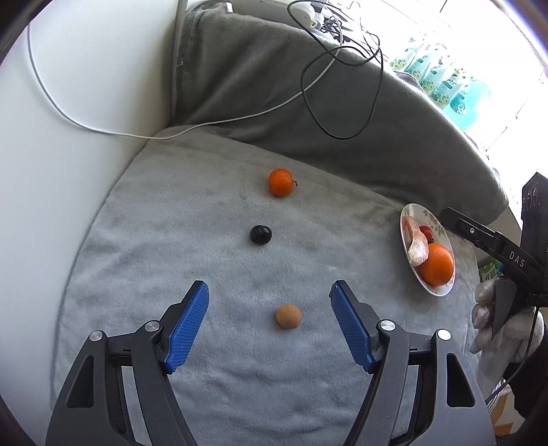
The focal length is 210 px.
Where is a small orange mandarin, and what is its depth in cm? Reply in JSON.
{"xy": [281, 182], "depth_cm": 26.1}
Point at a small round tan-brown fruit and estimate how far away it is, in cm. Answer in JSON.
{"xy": [288, 316], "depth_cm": 19.3}
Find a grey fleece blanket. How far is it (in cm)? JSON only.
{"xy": [222, 395], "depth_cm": 14.9}
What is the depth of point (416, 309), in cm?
25.5
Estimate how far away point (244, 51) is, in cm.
21.1
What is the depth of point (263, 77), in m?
0.24
